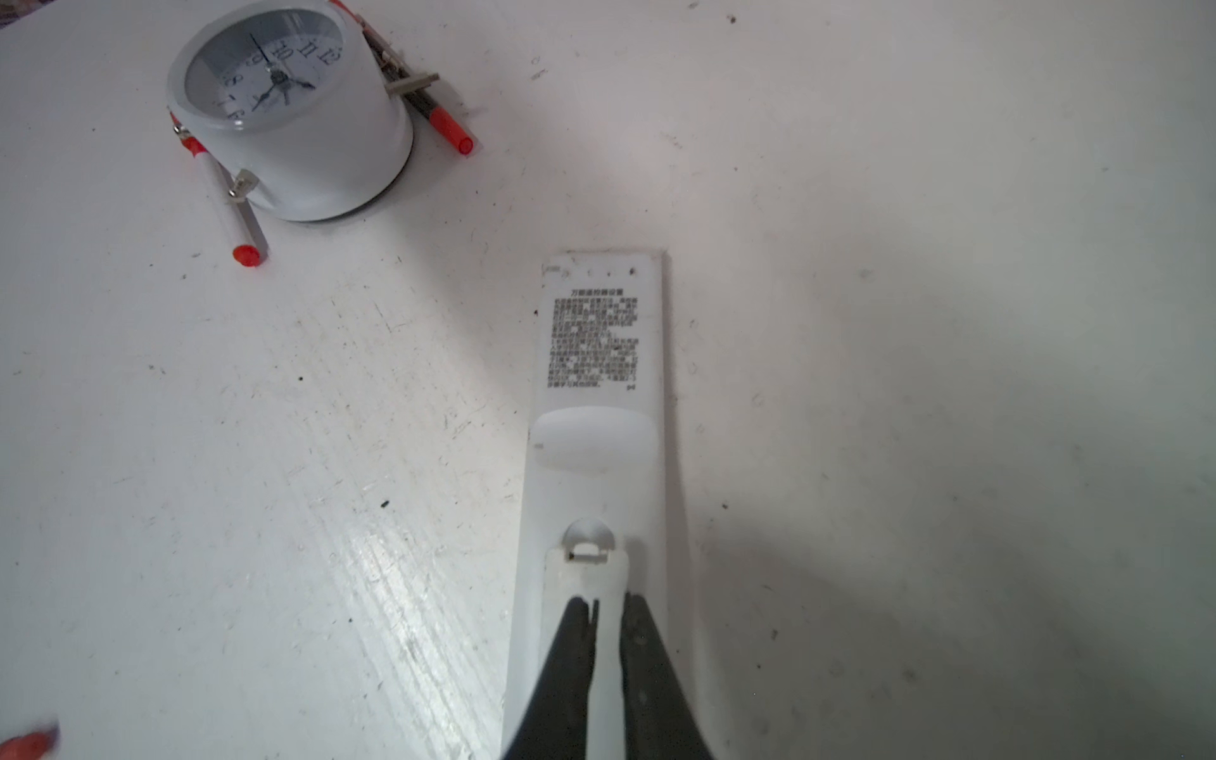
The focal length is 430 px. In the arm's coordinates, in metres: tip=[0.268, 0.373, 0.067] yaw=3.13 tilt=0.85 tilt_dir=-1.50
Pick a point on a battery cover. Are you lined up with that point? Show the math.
Battery cover: pixel (588, 578)
Where the gripper would land if lowered straight down: (617, 594)
Gap right in the image ~ -0.006 m
Gap up in the image ~ 0.006 m
Image right, in the arm's axes = (cos(yaw), sin(yaw)) = (cos(3.13), sin(3.13)) = (-1.000, 0.012)
Image up, in the arm's axes = (-sin(yaw), cos(yaw)) = (-0.012, -1.000)
Move = gap right * image right + gap up * image up = -0.006 * (-1.000, 0.012) + 0.006 * (-0.012, -1.000) = (0.006, -0.006) m
Goal = tip + move = (0.268, 0.373) + (0.006, -0.006) = (0.274, 0.367) m
Length of the move = sqrt(0.006**2 + (-0.006)**2) = 0.008 m
Lined up (within 0.02 m)? 0.008 < 0.02, so yes
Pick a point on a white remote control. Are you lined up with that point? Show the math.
White remote control: pixel (599, 368)
Where the gripper would land if lowered straight down: (617, 594)
Gap right in the image ~ -0.004 m
Gap up in the image ~ 0.071 m
Image right, in the arm's axes = (cos(yaw), sin(yaw)) = (cos(3.13), sin(3.13)) = (-1.000, 0.012)
Image up, in the arm's axes = (-sin(yaw), cos(yaw)) = (-0.012, -1.000)
Move = gap right * image right + gap up * image up = -0.004 * (-1.000, 0.012) + 0.071 * (-0.012, -1.000) = (0.003, -0.071) m
Goal = tip + move = (0.268, 0.373) + (0.003, -0.071) = (0.271, 0.302) m
Length of the move = sqrt(0.003**2 + (-0.071)**2) = 0.071 m
Lined up (within 0.02 m)? 0.071 >= 0.02, so no
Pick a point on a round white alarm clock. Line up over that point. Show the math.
Round white alarm clock: pixel (290, 119)
Where the gripper would land if lowered straight down: (617, 594)
Gap right in the image ~ -0.123 m
Gap up in the image ~ 0.160 m
Image right, in the arm's axes = (cos(yaw), sin(yaw)) = (cos(3.13), sin(3.13)) = (-1.000, 0.012)
Image up, in the arm's axes = (-sin(yaw), cos(yaw)) = (-0.012, -1.000)
Move = gap right * image right + gap up * image up = -0.123 * (-1.000, 0.012) + 0.160 * (-0.012, -1.000) = (0.121, -0.161) m
Goal = tip + move = (0.268, 0.373) + (0.121, -0.161) = (0.389, 0.212) m
Length of the move = sqrt(0.121**2 + (-0.161)**2) = 0.201 m
Lined up before moving (within 0.02 m)? 0.201 >= 0.02, so no
